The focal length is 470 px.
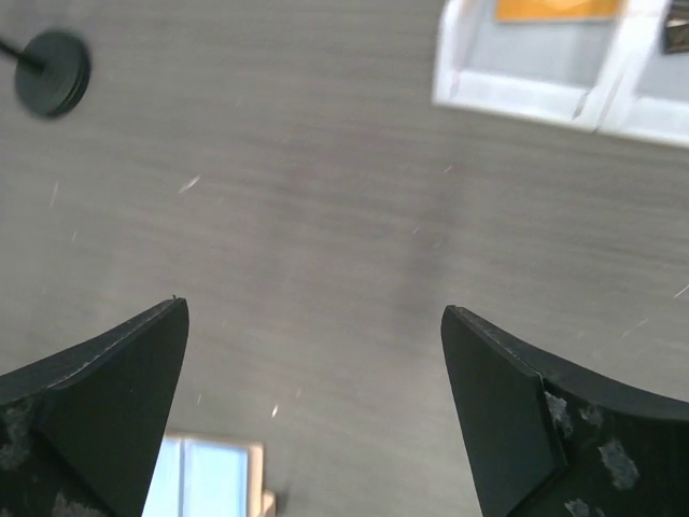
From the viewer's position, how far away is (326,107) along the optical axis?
43.4 cm

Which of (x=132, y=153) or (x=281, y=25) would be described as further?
(x=132, y=153)

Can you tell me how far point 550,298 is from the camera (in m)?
0.364

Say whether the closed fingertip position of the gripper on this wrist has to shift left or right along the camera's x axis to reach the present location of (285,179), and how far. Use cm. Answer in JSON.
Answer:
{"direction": "left", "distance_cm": 4.5}

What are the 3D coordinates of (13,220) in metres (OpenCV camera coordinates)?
(-0.401, -0.046, 0.538)

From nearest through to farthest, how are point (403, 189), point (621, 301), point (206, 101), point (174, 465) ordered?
1. point (621, 301)
2. point (403, 189)
3. point (174, 465)
4. point (206, 101)

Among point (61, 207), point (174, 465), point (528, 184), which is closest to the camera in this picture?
point (528, 184)

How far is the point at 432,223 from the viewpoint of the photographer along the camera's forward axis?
1.295 feet

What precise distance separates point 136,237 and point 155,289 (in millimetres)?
62

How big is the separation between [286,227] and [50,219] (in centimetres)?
30.3

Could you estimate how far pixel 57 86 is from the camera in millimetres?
523

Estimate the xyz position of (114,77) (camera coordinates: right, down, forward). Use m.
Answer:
(-0.263, -0.208, 0.516)

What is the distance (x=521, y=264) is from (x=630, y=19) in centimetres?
17.5

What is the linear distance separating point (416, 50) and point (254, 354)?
311 mm

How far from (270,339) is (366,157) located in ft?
0.611

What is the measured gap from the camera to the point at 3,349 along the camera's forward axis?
52.0 cm

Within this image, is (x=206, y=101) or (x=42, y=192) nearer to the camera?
(x=206, y=101)

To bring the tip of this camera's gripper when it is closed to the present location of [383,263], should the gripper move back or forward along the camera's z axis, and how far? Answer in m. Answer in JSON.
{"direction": "forward", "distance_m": 0.254}

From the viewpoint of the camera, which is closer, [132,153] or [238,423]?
[238,423]

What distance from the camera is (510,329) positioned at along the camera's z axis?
36.9cm

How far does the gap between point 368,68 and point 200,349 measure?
0.308 meters

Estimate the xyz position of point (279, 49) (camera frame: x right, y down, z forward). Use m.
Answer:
(-0.065, -0.207, 0.456)

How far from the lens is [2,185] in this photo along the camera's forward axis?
0.550 m

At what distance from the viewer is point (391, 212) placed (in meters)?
0.406

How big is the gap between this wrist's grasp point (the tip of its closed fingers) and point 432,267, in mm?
256

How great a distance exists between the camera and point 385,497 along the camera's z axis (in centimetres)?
38.2

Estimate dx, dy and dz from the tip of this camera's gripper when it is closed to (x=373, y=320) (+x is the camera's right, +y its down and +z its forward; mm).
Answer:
(35, 35, 251)
